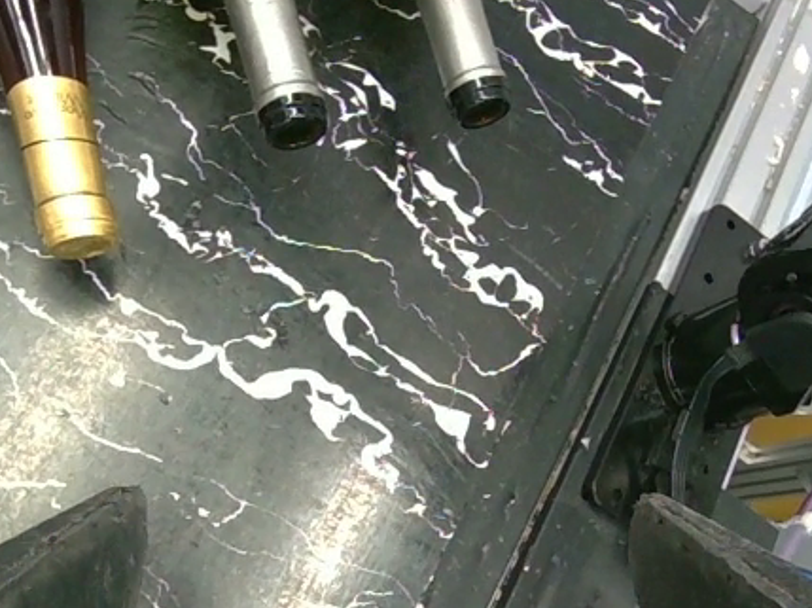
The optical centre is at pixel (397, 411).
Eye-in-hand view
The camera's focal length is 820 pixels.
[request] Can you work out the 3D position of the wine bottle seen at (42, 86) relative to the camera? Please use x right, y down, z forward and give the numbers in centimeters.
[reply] (-13.2, -12.0, 30.1)
